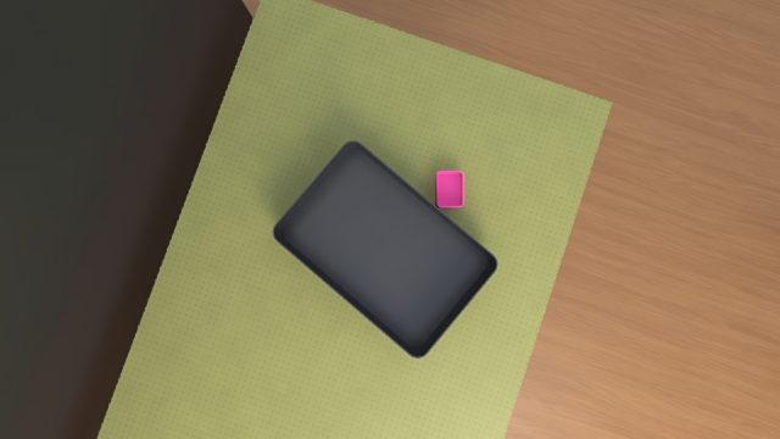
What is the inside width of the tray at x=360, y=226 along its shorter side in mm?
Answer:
230 mm.
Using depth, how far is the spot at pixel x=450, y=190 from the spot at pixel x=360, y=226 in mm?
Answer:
192 mm.
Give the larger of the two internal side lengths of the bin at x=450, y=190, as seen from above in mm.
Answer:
66 mm.
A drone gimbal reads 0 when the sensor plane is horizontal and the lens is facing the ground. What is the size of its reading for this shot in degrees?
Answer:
3 deg.
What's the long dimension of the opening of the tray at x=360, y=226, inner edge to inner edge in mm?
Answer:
355 mm.
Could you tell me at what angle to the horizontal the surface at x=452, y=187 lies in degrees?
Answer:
0 deg.
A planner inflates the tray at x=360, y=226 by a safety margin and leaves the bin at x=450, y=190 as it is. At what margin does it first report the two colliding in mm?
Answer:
9 mm.
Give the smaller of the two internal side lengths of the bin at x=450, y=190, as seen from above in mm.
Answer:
47 mm.
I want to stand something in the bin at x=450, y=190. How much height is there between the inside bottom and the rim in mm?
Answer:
22 mm.
